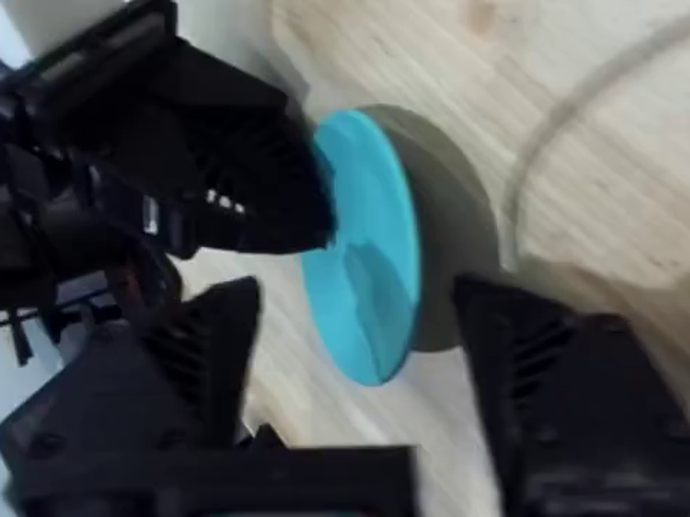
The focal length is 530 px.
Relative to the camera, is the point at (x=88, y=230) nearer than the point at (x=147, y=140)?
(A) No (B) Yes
A
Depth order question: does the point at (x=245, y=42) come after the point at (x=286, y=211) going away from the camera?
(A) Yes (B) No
A
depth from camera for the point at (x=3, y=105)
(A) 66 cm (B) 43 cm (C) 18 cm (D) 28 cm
C
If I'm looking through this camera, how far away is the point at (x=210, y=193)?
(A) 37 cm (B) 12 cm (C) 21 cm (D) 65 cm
C
